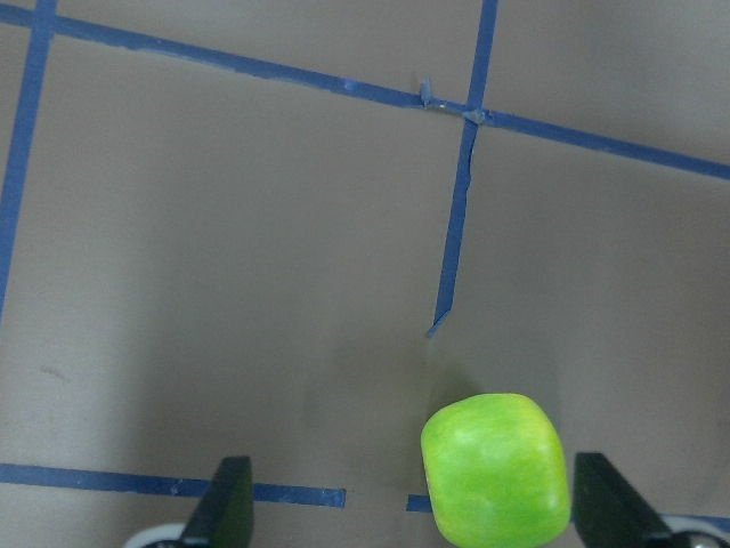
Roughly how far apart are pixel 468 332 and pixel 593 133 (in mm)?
153

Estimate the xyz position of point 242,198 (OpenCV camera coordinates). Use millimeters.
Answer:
(-71, -44, 297)

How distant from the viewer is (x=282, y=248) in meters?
0.301

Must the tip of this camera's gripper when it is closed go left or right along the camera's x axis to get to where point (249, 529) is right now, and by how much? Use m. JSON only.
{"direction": "left", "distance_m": 0.045}

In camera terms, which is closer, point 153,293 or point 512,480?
point 512,480

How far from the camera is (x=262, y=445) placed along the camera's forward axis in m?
0.298

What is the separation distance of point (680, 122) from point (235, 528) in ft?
1.201

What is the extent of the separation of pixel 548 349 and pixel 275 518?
7.54 inches

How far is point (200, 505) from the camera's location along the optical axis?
120 millimetres

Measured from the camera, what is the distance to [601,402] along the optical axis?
0.338 m

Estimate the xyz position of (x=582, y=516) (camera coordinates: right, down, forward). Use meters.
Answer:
(0.056, 0.063, 0.139)

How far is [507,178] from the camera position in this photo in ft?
1.076

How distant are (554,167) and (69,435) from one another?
32.1 cm

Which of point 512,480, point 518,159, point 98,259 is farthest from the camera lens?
point 518,159

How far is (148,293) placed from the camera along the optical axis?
288mm

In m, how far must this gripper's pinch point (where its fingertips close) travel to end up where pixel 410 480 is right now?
0.167

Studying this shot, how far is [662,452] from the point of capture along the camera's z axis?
34.6 centimetres

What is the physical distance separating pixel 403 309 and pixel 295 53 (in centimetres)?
16.1

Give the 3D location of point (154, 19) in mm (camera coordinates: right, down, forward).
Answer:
(-117, -141, 290)

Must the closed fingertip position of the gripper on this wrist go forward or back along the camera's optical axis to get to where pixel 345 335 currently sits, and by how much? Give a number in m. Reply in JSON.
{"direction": "forward", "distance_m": 0.147}

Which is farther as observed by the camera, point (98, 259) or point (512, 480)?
point (98, 259)

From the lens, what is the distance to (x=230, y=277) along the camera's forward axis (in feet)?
0.970

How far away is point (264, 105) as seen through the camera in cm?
30.0

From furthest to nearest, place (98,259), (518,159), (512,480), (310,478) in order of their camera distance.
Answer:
(518,159) → (310,478) → (98,259) → (512,480)

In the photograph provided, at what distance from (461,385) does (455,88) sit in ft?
0.592

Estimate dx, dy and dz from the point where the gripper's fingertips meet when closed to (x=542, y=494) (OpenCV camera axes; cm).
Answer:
(7.5, 5.2, 10.4)

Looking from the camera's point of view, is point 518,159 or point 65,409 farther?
point 518,159
